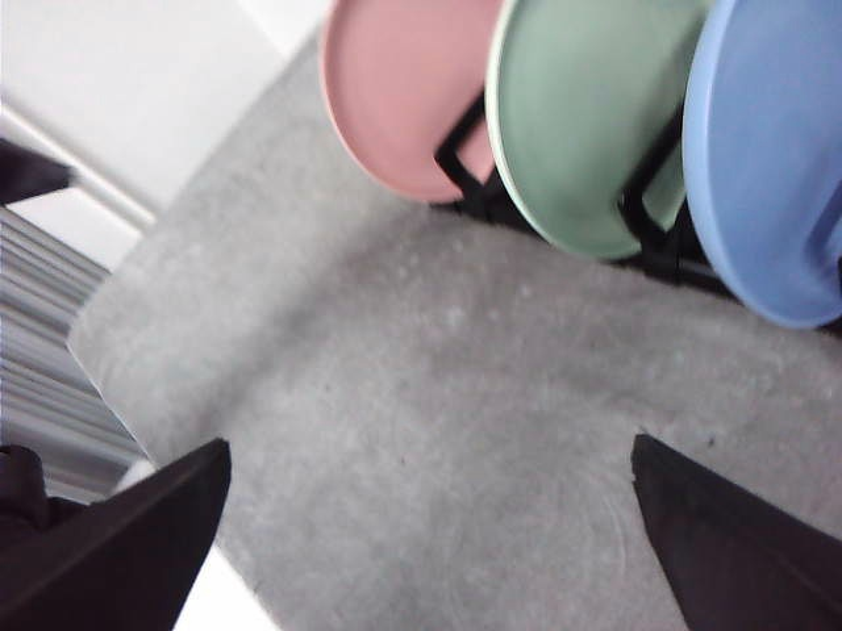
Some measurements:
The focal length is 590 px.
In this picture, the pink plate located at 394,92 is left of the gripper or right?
From what I can see, left.

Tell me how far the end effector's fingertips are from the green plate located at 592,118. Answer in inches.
Something like 12.1 inches.

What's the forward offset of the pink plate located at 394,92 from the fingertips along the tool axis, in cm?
Roughly 40.6 centimeters ahead of the tips.

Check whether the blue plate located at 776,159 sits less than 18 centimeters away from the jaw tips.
No

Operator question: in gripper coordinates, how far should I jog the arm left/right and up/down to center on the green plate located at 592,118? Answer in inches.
The gripper should go 3.9 inches to the right and 2.0 inches up.

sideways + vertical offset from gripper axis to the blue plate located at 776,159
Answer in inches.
The in-plane displacement from the gripper axis to the blue plate located at 776,159 amounts to 6.9 inches to the right and 1.4 inches up.

